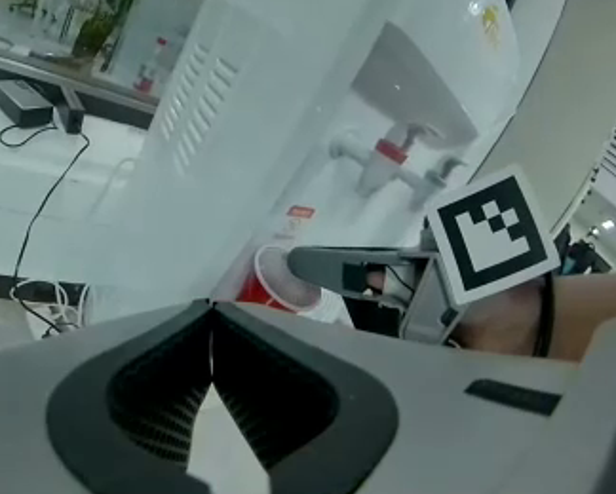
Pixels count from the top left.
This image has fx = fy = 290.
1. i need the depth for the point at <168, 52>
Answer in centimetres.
68cm.
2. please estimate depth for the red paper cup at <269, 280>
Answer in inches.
11in.
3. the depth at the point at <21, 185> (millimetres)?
301mm.
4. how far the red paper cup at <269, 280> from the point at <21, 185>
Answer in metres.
0.43m.
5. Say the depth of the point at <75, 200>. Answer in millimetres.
375mm.
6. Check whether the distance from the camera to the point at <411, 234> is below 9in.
No.
